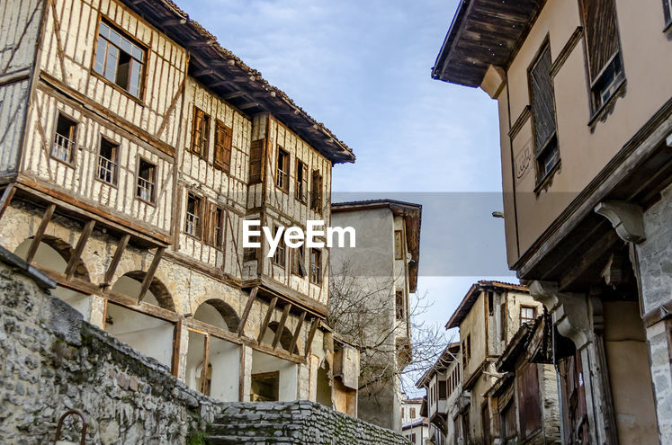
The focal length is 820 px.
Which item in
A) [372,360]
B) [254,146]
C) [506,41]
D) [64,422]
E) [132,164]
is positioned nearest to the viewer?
[64,422]

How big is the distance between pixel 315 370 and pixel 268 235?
4860 mm

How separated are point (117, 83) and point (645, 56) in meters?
13.5

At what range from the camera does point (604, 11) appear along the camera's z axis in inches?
318

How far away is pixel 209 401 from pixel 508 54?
7.07 meters

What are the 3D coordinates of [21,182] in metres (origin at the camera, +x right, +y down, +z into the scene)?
(-5.54, -0.69, 14.87)

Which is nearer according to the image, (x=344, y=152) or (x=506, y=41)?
(x=506, y=41)

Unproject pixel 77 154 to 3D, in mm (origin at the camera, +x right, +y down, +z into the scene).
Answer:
(-5023, -1331, 16373)

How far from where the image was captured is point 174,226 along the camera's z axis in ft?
62.6

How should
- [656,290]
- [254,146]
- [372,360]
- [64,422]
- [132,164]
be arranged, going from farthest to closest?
[372,360] → [254,146] → [132,164] → [64,422] → [656,290]

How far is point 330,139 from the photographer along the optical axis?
2455 centimetres

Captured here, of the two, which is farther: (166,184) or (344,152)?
(344,152)

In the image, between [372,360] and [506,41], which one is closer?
[506,41]

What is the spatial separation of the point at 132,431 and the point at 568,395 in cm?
904

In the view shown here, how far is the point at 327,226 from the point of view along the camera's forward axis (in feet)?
81.9

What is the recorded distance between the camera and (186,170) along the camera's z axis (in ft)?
65.4

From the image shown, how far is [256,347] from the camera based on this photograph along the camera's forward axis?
21.5m

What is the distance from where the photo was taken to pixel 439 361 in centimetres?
4097

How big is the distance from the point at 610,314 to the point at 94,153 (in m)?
11.0

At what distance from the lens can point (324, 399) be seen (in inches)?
1101

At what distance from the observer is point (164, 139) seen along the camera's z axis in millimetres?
18843

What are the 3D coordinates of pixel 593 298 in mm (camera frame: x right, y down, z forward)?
(3187, 936, 9954)

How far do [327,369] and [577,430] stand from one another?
42.0ft
